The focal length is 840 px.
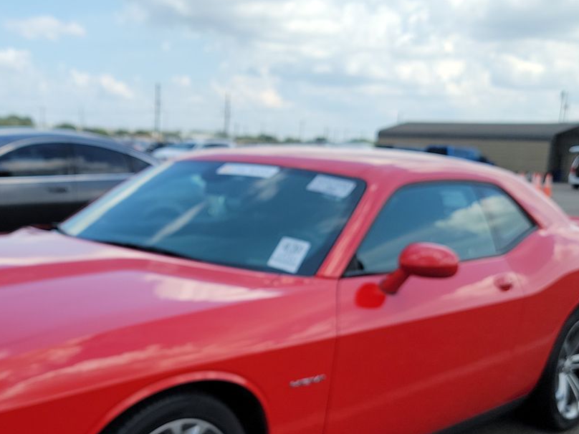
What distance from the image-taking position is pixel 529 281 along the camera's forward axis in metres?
3.95

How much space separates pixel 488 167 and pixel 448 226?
77cm

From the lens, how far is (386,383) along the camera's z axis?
122 inches

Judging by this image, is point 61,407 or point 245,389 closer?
point 61,407

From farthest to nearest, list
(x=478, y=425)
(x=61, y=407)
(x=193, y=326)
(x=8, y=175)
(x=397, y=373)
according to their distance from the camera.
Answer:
1. (x=8, y=175)
2. (x=478, y=425)
3. (x=397, y=373)
4. (x=193, y=326)
5. (x=61, y=407)

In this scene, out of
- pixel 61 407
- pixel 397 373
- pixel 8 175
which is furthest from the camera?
pixel 8 175

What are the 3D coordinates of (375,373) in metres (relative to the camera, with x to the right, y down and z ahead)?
(0.31, 0.57, 3.04)

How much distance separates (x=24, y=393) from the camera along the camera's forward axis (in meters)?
1.99

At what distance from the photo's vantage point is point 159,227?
11.4 feet

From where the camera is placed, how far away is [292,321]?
2.74m

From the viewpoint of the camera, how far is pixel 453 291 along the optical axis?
11.3ft

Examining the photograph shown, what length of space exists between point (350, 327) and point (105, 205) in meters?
1.47

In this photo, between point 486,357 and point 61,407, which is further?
point 486,357

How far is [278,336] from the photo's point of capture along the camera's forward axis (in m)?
2.66

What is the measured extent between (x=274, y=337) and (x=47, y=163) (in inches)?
229

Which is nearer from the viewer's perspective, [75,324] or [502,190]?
[75,324]

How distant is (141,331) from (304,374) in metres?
0.64

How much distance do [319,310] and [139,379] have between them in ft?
2.68

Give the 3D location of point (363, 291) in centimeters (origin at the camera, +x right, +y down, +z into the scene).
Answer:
(26, 27, 305)

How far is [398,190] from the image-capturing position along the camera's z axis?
3.49 metres

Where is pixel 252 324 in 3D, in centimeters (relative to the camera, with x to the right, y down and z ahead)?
(-12, 34, 261)

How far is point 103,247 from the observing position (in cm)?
327

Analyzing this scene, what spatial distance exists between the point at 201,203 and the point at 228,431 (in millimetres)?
1266
